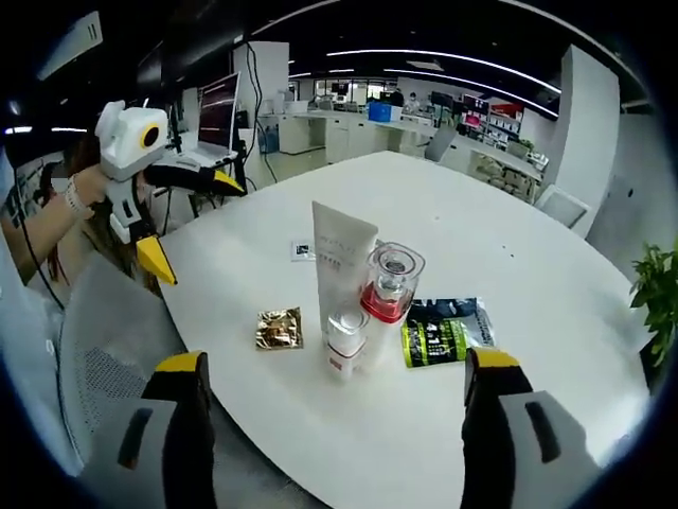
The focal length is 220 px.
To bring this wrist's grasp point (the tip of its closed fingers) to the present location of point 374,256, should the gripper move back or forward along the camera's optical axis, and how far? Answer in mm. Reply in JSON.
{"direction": "forward", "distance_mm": 33}

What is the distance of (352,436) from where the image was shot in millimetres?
180

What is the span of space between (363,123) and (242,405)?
9.149 feet

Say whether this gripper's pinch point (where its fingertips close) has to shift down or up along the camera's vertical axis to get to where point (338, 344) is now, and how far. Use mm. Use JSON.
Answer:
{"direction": "down", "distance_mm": 21}

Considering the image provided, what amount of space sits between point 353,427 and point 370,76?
6.216 metres

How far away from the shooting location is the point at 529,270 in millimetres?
383

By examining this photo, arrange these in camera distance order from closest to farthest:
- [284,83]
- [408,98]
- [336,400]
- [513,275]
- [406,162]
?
[336,400] → [513,275] → [406,162] → [284,83] → [408,98]

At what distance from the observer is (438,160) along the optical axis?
170.1cm

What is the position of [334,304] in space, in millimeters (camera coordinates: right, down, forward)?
(-3, 49, 209)

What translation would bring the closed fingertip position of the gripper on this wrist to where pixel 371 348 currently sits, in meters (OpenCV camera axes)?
(0.021, 0.036, 0.073)

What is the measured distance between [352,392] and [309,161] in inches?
130.46

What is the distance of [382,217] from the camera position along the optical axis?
1.726 feet

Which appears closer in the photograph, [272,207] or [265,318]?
[265,318]

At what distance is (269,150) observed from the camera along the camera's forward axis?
138.99 inches

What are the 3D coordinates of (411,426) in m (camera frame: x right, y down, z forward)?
(0.083, 0.194, 0.185)

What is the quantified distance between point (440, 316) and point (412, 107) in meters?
5.609

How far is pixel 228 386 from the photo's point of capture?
0.706ft

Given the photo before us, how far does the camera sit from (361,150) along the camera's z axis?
2.547 metres

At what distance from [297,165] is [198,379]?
3.208m

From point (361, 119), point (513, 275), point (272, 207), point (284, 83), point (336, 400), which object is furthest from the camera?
point (284, 83)

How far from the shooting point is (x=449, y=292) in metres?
0.345

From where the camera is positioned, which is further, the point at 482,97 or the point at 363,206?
the point at 482,97

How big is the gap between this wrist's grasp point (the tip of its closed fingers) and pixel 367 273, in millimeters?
63

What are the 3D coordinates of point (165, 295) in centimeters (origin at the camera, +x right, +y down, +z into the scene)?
(-31.4, 7.6, 31.5)

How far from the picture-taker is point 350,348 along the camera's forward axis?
0.575 ft

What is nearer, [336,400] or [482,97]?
[336,400]

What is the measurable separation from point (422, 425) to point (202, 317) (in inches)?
13.24
